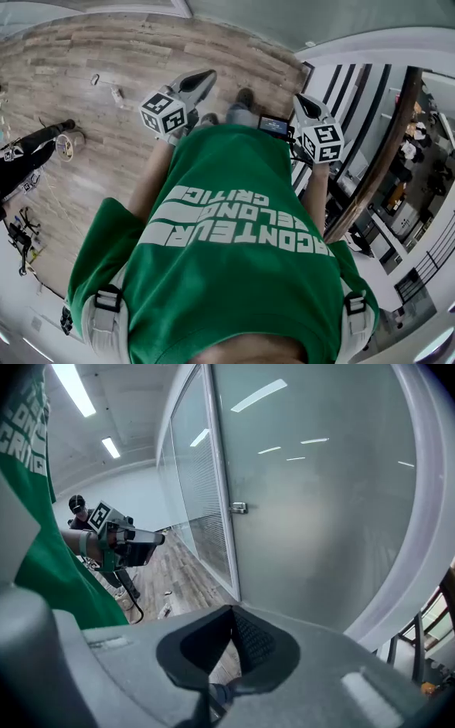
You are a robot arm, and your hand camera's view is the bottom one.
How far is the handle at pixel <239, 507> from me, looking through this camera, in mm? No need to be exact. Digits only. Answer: 723
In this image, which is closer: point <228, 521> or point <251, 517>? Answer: point <251, 517>
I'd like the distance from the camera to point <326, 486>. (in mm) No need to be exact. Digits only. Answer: 292
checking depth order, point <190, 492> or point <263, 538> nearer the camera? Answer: point <263, 538>
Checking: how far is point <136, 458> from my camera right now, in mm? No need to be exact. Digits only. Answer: 2925
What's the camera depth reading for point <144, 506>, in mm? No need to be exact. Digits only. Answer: 3621
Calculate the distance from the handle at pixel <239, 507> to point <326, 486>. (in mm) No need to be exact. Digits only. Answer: 503
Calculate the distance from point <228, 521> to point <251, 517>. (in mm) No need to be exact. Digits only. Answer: 221
